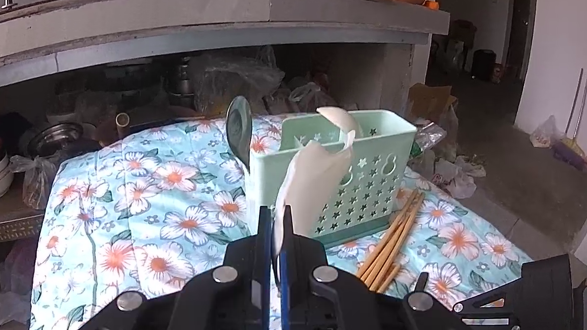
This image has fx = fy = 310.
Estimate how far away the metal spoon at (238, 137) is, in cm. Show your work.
True size ~ 6.2 cm
Edges: (238, 96), (238, 160)
Size in pixels = 160 - 96 = 64 px
Depth = focal length * true size / size in pixels = 310 * 6.2 / 64 = 30.0 cm
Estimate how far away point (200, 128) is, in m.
0.525
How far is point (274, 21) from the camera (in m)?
0.514
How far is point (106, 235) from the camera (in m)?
0.310
